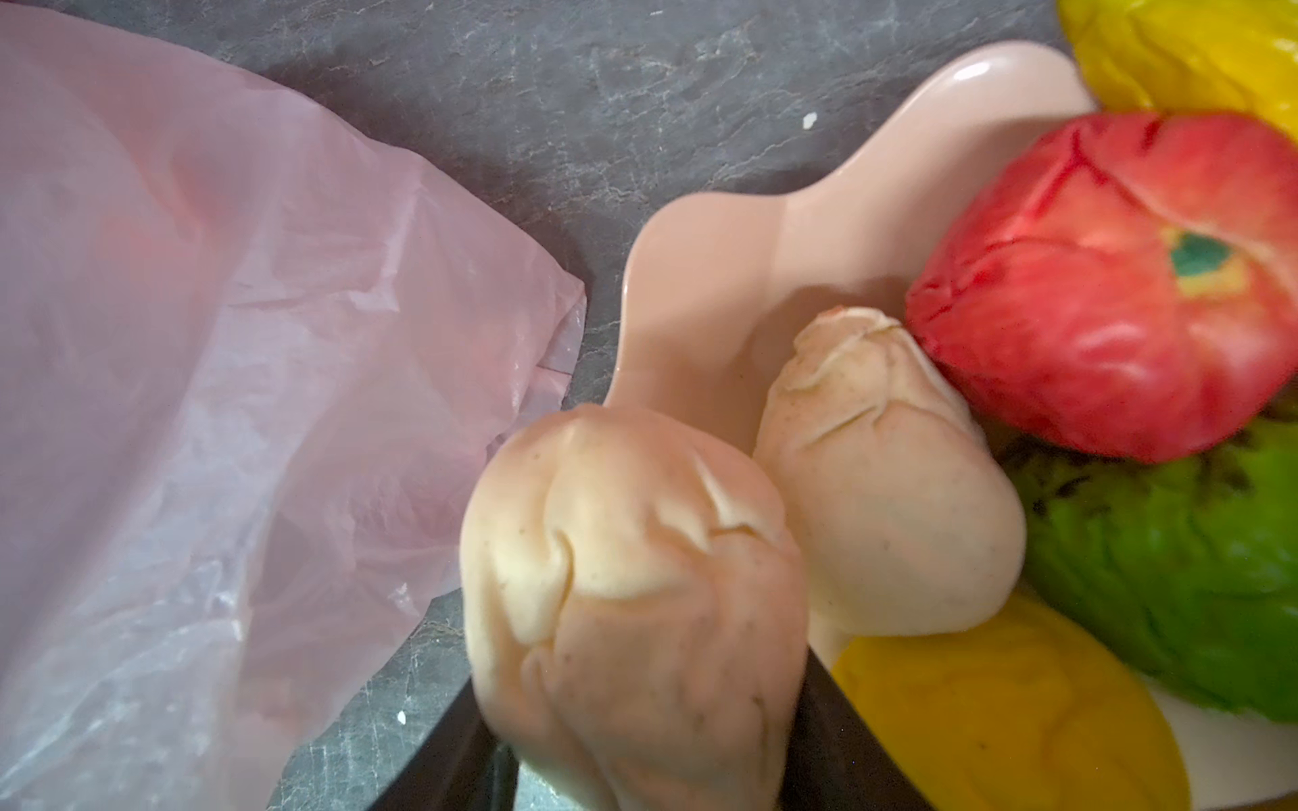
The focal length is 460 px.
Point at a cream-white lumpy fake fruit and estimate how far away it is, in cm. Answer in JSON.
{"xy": [633, 561], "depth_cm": 6.7}
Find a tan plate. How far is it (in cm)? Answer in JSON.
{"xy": [741, 263], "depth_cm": 14.3}
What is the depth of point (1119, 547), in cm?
9.7
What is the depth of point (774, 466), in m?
0.116
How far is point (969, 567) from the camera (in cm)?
9.7
